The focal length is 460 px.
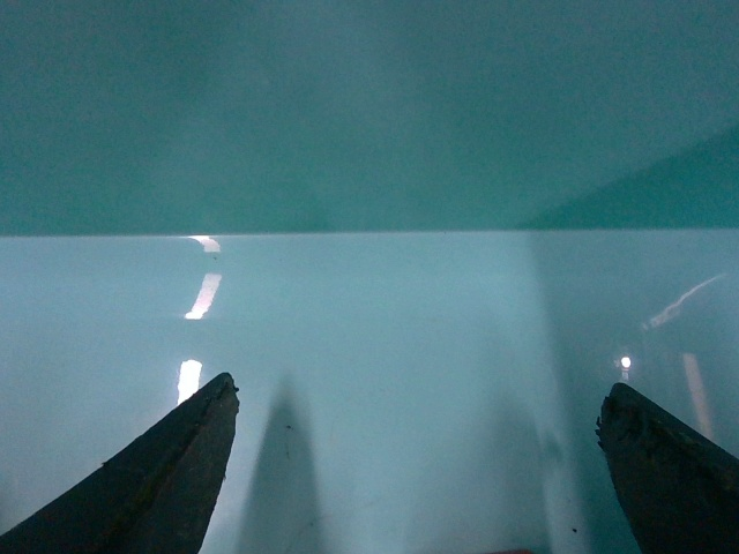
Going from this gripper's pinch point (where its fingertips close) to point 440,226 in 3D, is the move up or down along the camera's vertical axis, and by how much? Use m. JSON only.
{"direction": "up", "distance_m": 0.041}

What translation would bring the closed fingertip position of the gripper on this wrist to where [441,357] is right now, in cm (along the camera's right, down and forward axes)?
(0.8, -0.4, 2.4)

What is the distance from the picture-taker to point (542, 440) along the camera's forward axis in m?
0.116

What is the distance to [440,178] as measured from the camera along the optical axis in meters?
0.119

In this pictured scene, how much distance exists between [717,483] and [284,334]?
98 mm

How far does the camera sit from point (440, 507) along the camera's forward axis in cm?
11.1

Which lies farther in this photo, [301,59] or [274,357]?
[274,357]

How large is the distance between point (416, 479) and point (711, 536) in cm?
6.0

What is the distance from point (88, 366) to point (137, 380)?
0.015m

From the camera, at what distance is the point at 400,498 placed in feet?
0.368

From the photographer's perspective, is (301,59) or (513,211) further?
(513,211)

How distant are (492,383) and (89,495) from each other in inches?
3.60

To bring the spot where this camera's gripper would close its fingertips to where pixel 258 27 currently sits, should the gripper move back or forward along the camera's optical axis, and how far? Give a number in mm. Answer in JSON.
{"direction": "back", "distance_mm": 20}

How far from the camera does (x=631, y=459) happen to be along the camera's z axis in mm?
89

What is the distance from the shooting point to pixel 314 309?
131 millimetres

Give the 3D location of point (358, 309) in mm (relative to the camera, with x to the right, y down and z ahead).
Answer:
(-5, 6, 130)

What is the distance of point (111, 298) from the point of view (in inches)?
5.25

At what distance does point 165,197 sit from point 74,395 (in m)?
0.058

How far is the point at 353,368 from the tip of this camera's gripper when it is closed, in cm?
2.8

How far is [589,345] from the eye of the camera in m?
0.127

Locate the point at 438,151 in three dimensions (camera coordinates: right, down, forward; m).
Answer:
(0.014, -0.033, 0.111)

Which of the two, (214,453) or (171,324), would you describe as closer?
(214,453)

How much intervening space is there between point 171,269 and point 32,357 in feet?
0.142

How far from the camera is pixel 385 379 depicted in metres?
0.123

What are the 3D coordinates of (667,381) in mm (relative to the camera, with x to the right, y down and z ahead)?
(78, 25, 123)
